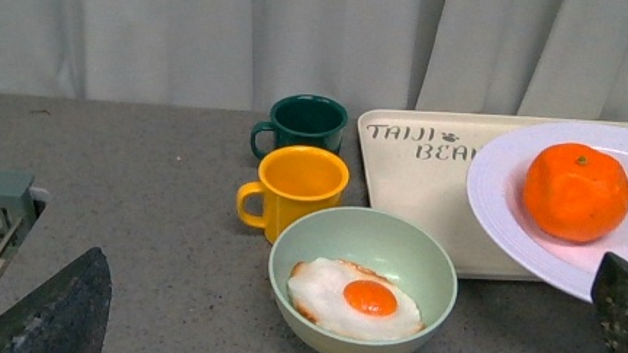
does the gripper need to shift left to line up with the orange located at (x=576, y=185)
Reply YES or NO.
NO
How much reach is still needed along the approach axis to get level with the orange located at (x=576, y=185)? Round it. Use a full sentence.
Along the tool axis, the orange located at (x=576, y=185) sits beyond the tool tip by 0.28 m.
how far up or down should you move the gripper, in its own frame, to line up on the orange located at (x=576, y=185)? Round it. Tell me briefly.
Go 0.16 m down.
